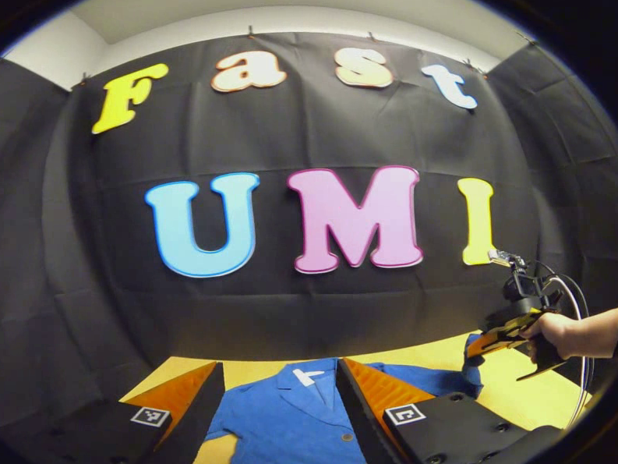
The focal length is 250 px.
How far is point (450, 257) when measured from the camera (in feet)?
2.207

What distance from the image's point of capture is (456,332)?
70.7 cm

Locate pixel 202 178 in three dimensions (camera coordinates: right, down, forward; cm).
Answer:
(-28.9, -17.3, 62.9)

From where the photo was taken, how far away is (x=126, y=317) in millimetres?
661

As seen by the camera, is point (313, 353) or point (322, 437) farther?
point (313, 353)

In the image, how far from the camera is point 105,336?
24.21 inches

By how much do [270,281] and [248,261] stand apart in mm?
88

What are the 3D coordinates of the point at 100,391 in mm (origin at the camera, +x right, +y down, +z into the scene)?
(-783, 685, 496)

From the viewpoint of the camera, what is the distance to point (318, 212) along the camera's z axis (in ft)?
2.123

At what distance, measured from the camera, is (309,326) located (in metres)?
0.688

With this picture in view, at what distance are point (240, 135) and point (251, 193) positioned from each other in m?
0.195

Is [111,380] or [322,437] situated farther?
[111,380]

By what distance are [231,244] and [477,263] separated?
2.532 feet

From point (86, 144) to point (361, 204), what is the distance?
0.986 meters

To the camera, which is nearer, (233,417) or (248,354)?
(233,417)

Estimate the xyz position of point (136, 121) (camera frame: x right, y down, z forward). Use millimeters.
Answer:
(-540, -437, 596)

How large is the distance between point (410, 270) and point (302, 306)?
333 millimetres

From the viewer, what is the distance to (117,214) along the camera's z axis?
0.624m

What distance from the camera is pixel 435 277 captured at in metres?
0.677

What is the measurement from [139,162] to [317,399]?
0.872 meters

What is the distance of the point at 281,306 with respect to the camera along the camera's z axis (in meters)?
0.676
